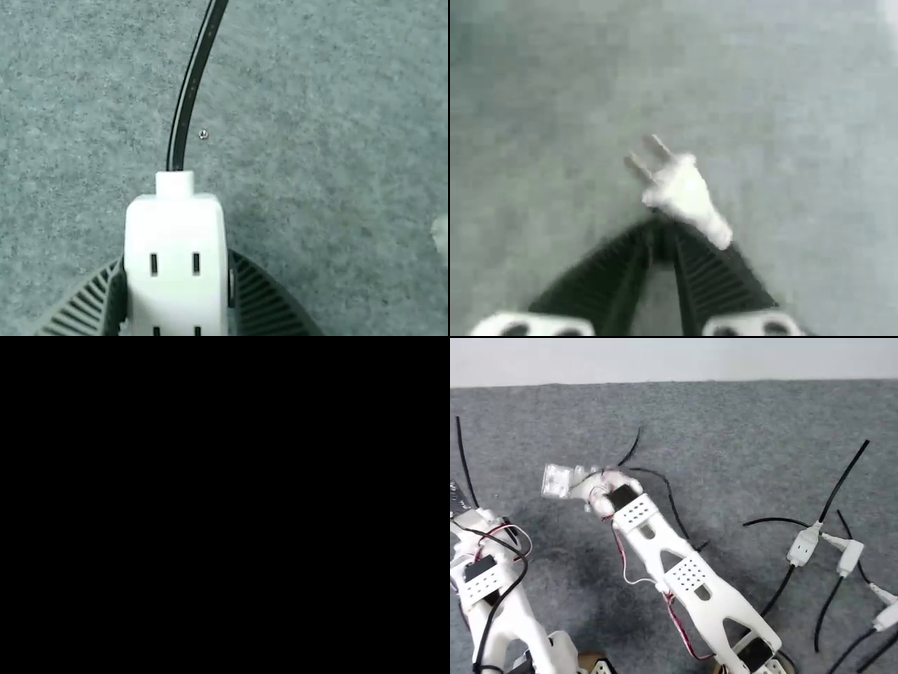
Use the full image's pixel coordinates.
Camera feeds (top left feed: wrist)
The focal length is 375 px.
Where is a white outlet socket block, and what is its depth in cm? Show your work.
Position in the image: (173, 242)
Edges: (124, 266), (227, 266)
Size in pixels = 227 − 124 = 103 px
Actual size ≈ 3.0 cm
Distance = focal length × actual size / size in pixels = 375 × 3.0 / 103 = 10.9 cm
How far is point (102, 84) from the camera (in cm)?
22.4
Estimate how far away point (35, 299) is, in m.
0.177
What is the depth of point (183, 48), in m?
0.237
